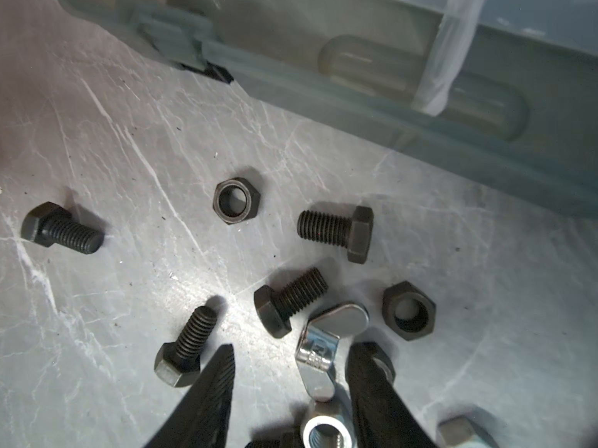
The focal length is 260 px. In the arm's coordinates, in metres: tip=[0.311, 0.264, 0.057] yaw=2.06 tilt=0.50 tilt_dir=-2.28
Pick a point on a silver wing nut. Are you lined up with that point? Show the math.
Silver wing nut: pixel (315, 354)
Spot straight below the gripper: (300, 319)
Gap right in the picture ≈ 0.008 m
Gap up in the picture ≈ -0.011 m
Picture right, in the arm's axes = (cos(yaw), sin(yaw)) = (cos(2.06), sin(2.06)) = (-0.470, 0.883)
Picture up, in the arm's axes = (-sin(yaw), cos(yaw)) = (-0.883, -0.470)
Move = gap right × picture right + gap up × picture up = 0.008 × (-0.470, 0.883) + (-0.011) × (-0.883, -0.470) = (0.006, 0.012) m
Target = tip + move = (0.311, 0.264) + (0.006, 0.012) = (0.317, 0.276) m
Length of the move = √(0.006² + 0.012²) = 0.013 m
Lined up (within 0.02 m)? 0.013 < 0.02, so yes
